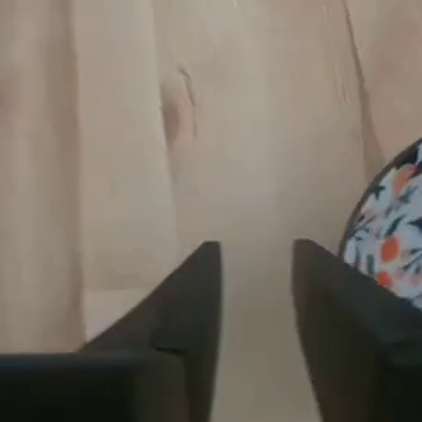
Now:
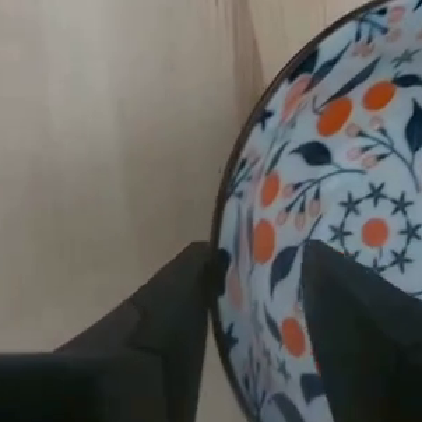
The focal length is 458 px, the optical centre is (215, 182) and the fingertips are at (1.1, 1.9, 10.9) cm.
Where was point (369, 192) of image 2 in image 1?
out of view
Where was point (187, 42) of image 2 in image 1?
[329, 155]
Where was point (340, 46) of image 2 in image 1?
out of view
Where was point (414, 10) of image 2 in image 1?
out of view
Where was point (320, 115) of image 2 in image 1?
out of view
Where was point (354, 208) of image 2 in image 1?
out of view
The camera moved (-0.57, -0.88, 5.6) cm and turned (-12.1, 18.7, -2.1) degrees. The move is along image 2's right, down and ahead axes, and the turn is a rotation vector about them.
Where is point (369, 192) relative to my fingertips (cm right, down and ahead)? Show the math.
In image 1: out of view, so can't triangulate
Depth: about 13.2 cm
Right of the camera = (x - centre x) * depth / focal length = (369 - 215) * 13.2 / 458 = 4.4 cm
Down from the camera = (y - centre y) * depth / focal length = (192 - 182) * 13.2 / 458 = 0.3 cm
From the fingertips = (right, down, depth) - fingertips = (4.4, 0.3, 13.2) - (1.1, 1.9, 10.9) = (3.3, -1.6, 2.3) cm
Would the fingertips close on that exact spot? no
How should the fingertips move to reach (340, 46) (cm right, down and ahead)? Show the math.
In image 1: out of view, so can't triangulate
Depth: about 10.2 cm
Right of the camera = (x - centre x) * depth / focal length = (340 - 215) * 10.2 / 458 = 2.8 cm
Down from the camera = (y - centre y) * depth / focal length = (46 - 182) * 10.2 / 458 = -3.0 cm
From the fingertips = (right, down, depth) - fingertips = (2.8, -3.0, 10.2) - (1.1, 1.9, 10.9) = (1.7, -4.9, -0.7) cm
Would the fingertips close on that exact spot? no
